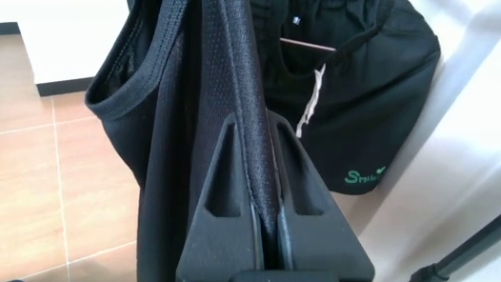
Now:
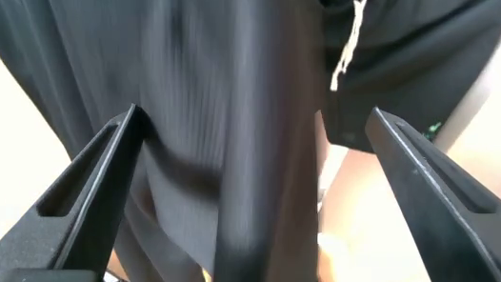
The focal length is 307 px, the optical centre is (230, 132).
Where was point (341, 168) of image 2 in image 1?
hidden
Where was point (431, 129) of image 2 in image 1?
[378, 171]
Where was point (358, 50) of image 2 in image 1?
[318, 106]
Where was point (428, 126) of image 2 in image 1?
[376, 169]
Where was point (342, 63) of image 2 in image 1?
[305, 116]
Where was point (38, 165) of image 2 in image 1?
[4, 196]
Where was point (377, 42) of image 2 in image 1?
[334, 101]
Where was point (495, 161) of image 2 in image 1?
[429, 199]
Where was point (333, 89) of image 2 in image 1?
[298, 136]
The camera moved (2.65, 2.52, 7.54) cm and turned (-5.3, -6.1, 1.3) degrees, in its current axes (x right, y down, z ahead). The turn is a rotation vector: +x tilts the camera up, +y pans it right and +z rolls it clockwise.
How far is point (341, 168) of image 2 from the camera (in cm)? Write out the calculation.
Match in image 1: hidden, so can't triangulate
Depth ≈ 94.6 cm
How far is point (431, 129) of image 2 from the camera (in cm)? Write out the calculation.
Match in image 1: (378, 171)
Lens distortion: small
Corrected for the turn = (378, 171) rotated by (5.3, 6.1, -1.3) degrees = (420, 140)
Shift in x = 420 − 431 = -11 px
Pixels from centre = 420 − 230 = 190 px
Depth = (focal length × move right − pixels from centre × move ahead) / shift = (307 × 2.65 − 190 × 7.54) / (-11) = (813.55 − 1432.6) / (-11) = -619.05 / (-11) = 56.3 cm
